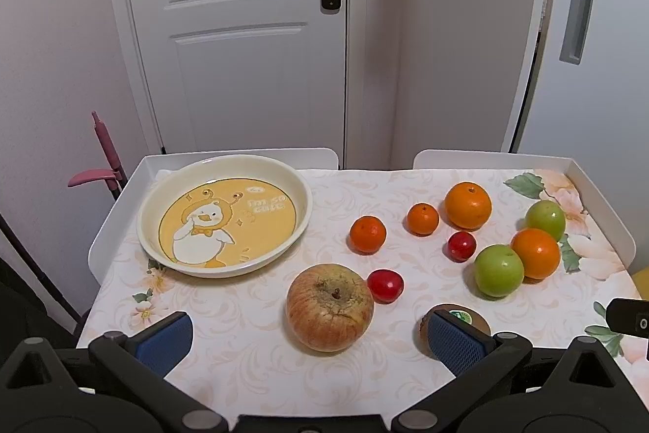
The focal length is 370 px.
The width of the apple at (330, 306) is 7 centimetres.
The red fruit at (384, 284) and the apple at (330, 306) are 8 centimetres apart.
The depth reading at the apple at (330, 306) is 27 centimetres.
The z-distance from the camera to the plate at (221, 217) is 42 centimetres.
